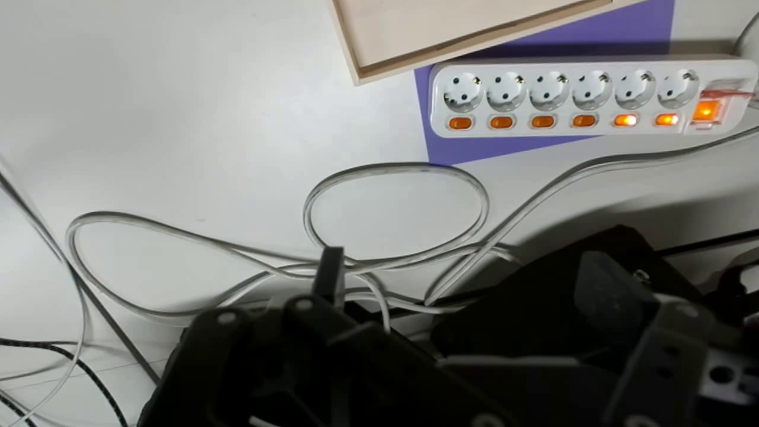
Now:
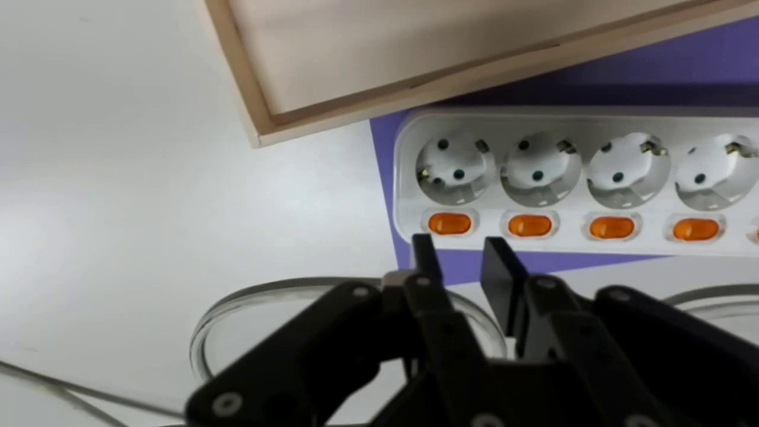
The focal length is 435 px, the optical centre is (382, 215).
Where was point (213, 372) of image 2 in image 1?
[316, 230]
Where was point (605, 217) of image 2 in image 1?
[539, 116]
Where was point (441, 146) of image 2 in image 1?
[455, 81]
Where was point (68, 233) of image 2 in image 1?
[233, 142]
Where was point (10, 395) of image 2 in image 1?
[185, 251]
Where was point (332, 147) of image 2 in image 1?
[392, 84]
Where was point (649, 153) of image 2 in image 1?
[561, 81]
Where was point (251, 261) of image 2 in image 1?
[341, 155]
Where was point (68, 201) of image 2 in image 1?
[235, 122]
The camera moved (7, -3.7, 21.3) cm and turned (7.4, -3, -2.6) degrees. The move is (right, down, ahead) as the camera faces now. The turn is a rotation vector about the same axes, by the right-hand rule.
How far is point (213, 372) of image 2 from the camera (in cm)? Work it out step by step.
In image 1: (316, 230)
Lens distortion: small
Corrected for the turn = (316, 230) rotated by (-7.4, 3, 2.6) degrees = (337, 284)
Shift in x = 337 - 213 = 124 px
Pixels from centre = 337 - 382 = -45 px
Depth = (focal length * move right - pixels from centre * move ahead) / shift = (435 * 7 - (-45) * 21.3) / 124 = (3045 - (-958.5)) / 124 = 4003.5 / 124 = 32.3 cm
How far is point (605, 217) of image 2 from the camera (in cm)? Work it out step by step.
In image 1: (539, 116)
Lens distortion: small
Corrected for the turn = (539, 116) rotated by (-7.4, 3, 2.6) degrees = (565, 180)
Shift in x = 565 - 605 = -40 px
Pixels from centre = 565 - 382 = 183 px
Depth = (focal length * move right - pixels from centre * move ahead) / shift = (435 * 7 - 183 * 21.3) / (-40) = (3045 - 3897.9) / (-40) = -852.9 / (-40) = 21.3 cm
